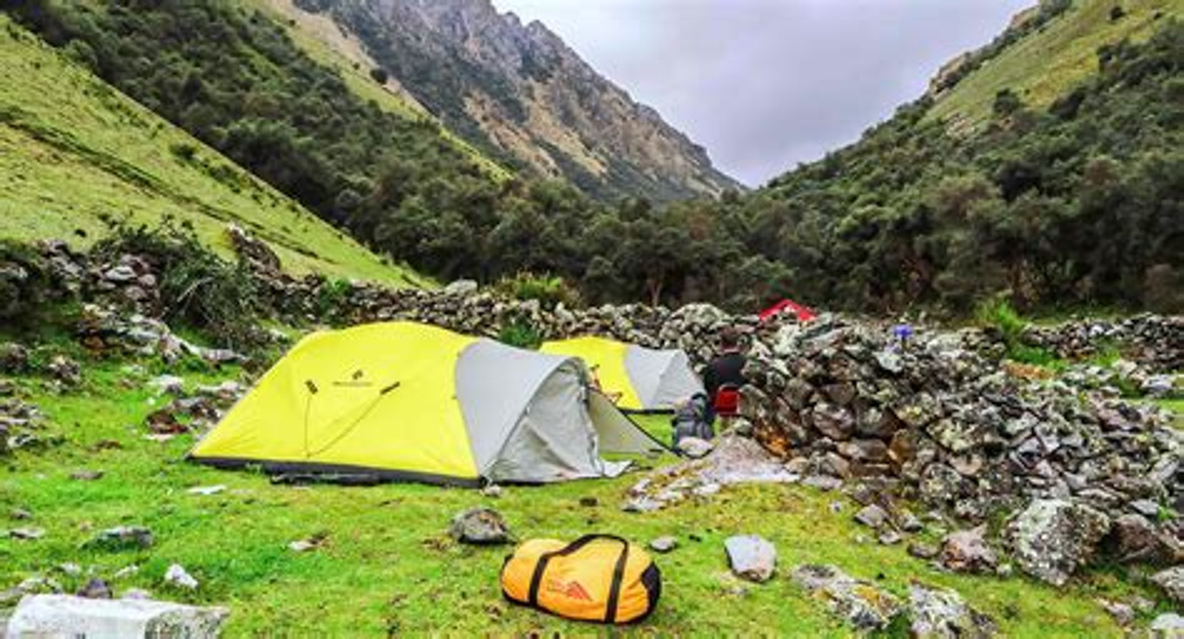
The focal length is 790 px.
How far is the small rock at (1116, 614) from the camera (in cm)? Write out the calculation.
Edge pixels: (1098, 599), (1126, 625)
Physical span ≈ 26.8 cm
Span in the image = √((1126 − 1098)² + (625 − 599)²) = 38 px
Distance = focal length × physical span / span in the image = 790 × 26.8 / 38 = 557.2 cm
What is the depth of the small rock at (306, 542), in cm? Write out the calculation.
Edge pixels: (288, 547), (327, 535)
Physical span ≈ 30.2 cm
Span in the image = √((327 − 288)² + (547 − 535)²) = 41 px
Distance = focal length × physical span / span in the image = 790 × 30.2 / 41 = 581.9 cm
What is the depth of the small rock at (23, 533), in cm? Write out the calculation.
Edge pixels: (2, 533), (44, 533)
Physical span ≈ 28.2 cm
Span in the image = 44 − 2 = 42 px
Distance = focal length × physical span / span in the image = 790 × 28.2 / 42 = 530.4 cm
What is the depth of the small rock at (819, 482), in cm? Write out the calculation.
Edge pixels: (802, 478), (841, 487)
Physical span ≈ 38.4 cm
Span in the image = √((841 − 802)² + (487 − 478)²) = 40 px
Distance = focal length × physical span / span in the image = 790 × 38.4 / 40 = 758.4 cm
